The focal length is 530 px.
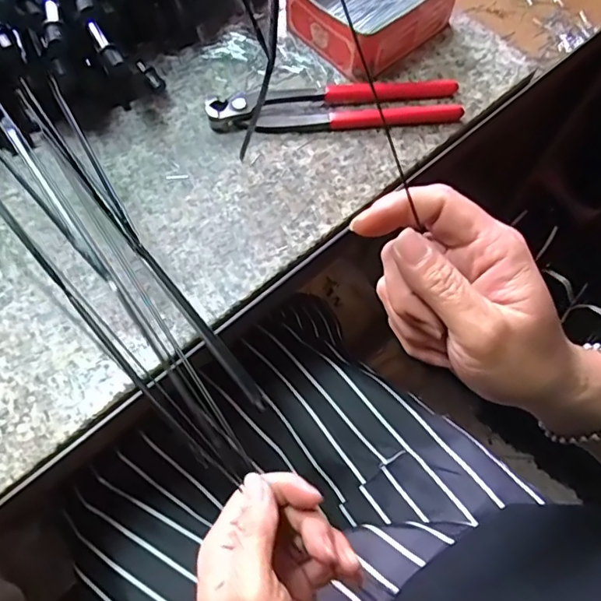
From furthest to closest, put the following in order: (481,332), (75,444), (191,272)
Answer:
(191,272)
(75,444)
(481,332)

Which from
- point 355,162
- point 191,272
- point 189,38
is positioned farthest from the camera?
point 189,38

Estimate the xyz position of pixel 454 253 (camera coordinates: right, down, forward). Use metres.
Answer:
(0.069, -0.021, 0.239)

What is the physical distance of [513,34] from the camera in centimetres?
49.0

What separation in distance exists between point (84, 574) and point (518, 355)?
391mm

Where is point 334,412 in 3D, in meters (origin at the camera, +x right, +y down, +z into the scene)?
(0.030, 0.098, 0.462)

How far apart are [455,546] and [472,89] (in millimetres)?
349

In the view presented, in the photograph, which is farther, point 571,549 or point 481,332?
point 571,549

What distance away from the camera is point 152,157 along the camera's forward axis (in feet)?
1.325

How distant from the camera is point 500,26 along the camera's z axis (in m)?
0.494

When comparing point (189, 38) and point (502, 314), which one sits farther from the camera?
point (189, 38)

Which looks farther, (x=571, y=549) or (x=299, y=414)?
(x=299, y=414)

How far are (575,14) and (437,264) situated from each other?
42.9 centimetres

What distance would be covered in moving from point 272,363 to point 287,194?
16.4 centimetres

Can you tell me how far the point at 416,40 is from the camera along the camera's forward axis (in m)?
0.441

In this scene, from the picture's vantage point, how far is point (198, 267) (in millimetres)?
369

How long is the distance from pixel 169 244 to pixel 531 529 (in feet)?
0.981

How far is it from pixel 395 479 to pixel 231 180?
0.893ft

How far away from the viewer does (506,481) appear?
41.6 centimetres

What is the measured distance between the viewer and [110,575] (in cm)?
42.1

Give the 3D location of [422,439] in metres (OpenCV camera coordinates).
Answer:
(0.103, 0.117, 0.446)

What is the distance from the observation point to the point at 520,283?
0.736 ft

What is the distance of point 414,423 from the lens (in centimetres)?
45.2
